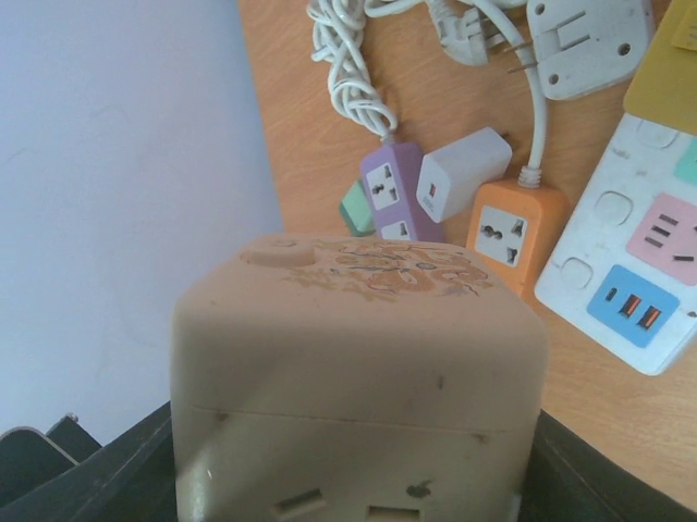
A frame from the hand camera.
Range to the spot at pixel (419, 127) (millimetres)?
356 mm or so.
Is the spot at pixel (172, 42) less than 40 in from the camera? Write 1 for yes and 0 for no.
1
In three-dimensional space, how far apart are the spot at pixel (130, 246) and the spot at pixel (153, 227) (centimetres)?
Roughly 3.7 cm in a straight line.
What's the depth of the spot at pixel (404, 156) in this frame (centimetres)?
Somewhere near 35.0 cm.
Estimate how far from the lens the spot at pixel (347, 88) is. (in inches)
14.9 in from the camera.
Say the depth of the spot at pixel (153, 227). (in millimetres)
I'd say 561 mm.
